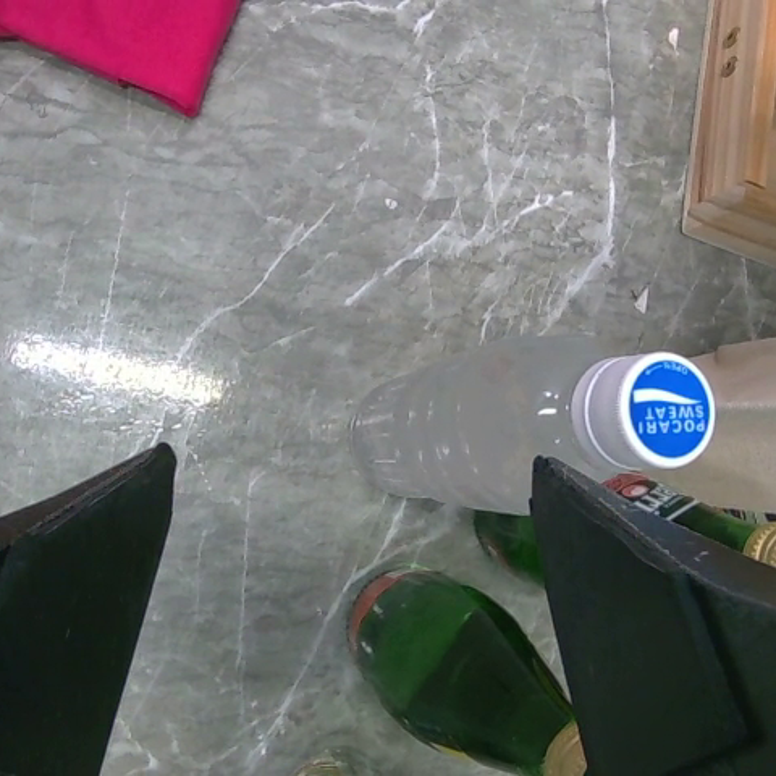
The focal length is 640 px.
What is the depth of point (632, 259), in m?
0.412
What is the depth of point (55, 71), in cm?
32.2
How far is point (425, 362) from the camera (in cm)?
36.5
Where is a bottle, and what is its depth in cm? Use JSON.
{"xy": [451, 666], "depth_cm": 23.5}
